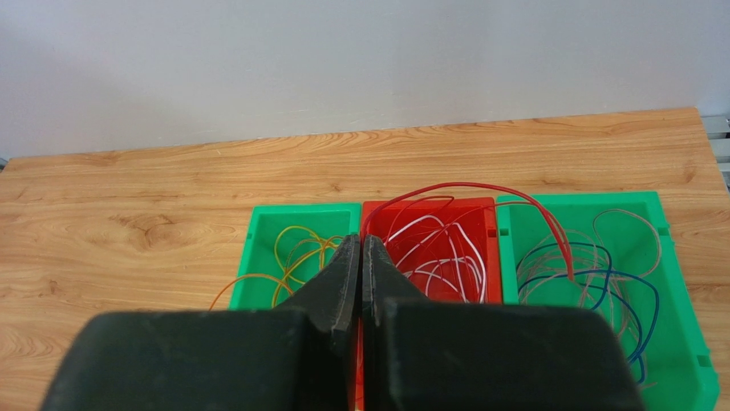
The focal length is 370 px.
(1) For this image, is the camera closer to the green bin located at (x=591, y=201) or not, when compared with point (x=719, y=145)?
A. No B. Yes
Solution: B
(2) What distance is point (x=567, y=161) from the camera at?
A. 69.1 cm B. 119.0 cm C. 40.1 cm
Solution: C
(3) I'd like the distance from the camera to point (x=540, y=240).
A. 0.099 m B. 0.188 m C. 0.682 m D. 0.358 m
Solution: D
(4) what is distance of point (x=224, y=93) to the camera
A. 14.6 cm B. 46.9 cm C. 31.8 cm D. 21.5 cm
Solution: B
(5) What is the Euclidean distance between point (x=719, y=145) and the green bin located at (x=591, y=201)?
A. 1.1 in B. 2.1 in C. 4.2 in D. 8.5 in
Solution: D
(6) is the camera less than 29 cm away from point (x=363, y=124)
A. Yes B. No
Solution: B
